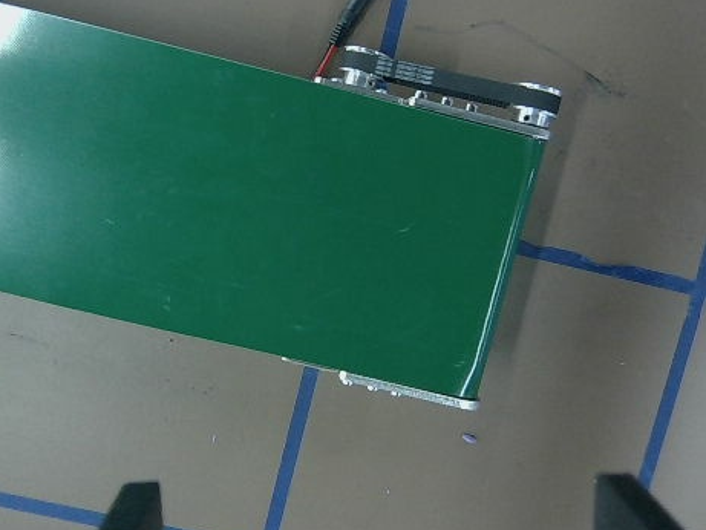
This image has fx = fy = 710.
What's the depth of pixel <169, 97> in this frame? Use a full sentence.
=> The depth of pixel <169, 97> is 0.368 metres.
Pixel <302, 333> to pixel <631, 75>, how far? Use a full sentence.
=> The distance from pixel <302, 333> to pixel <631, 75> is 0.267 metres.
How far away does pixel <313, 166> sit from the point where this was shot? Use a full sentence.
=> Looking through the camera, pixel <313, 166> is about 0.380 metres away.
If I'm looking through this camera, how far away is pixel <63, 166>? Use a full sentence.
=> The z-distance from the camera to pixel <63, 166> is 0.371 metres.
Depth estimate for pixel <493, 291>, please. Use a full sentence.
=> The depth at pixel <493, 291> is 0.399 metres.
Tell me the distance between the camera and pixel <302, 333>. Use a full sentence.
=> In camera coordinates, pixel <302, 333> has a depth of 0.394 metres.
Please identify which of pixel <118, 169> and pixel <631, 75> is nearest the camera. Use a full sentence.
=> Between pixel <118, 169> and pixel <631, 75>, the one more in the foreground is pixel <118, 169>.
